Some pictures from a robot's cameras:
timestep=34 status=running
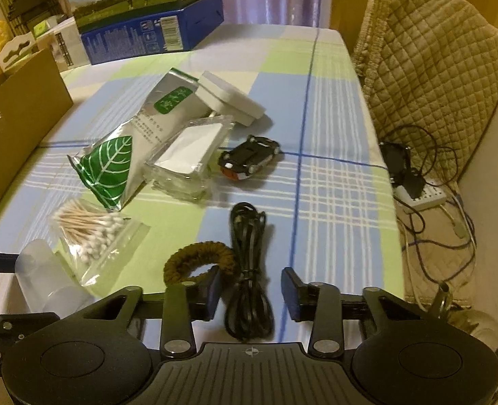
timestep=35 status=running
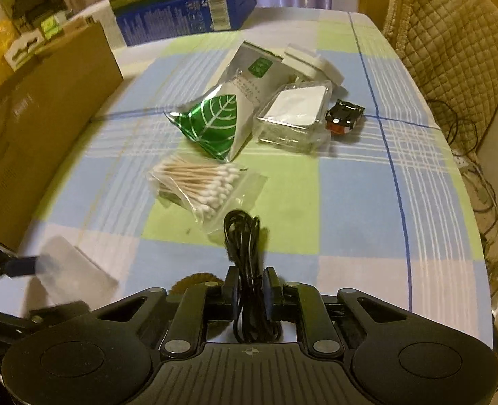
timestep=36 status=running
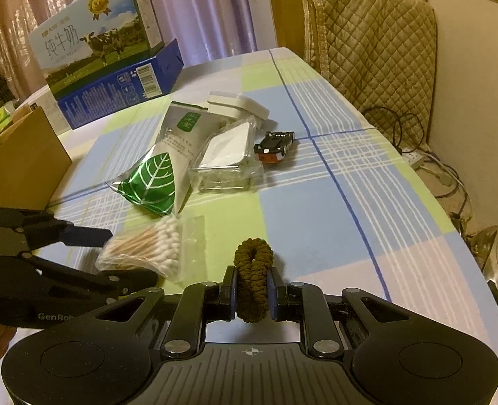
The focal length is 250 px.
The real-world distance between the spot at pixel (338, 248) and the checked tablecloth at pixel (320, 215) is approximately 1.5 inches.
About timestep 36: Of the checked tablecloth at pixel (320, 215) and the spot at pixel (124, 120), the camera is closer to the checked tablecloth at pixel (320, 215).
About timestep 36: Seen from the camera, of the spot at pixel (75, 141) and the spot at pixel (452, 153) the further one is the spot at pixel (452, 153).
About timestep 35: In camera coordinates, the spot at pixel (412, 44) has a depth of 17.2 inches.
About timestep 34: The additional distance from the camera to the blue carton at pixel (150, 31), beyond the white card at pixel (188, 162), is 7.5 inches.
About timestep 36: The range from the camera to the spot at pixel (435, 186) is 23.2 inches.
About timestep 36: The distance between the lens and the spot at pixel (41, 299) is 3.5 inches.
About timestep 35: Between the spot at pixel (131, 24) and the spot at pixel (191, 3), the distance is 6.2 inches.
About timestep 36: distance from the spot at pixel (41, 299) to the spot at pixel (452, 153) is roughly 36.2 inches
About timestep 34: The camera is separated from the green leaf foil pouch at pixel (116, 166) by 8.5 inches.
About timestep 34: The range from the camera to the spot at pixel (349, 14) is 17.3 inches.
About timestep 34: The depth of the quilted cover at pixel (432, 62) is 15.9 inches.
